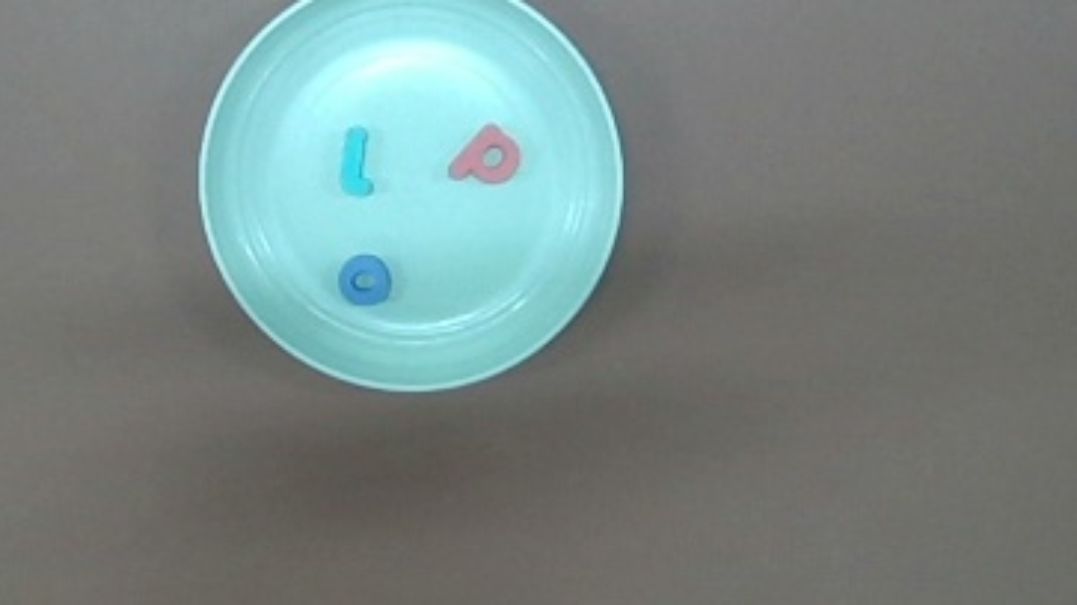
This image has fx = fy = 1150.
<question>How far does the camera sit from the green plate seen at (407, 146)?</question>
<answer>21.8 in</answer>
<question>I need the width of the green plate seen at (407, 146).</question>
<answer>7.8 in</answer>
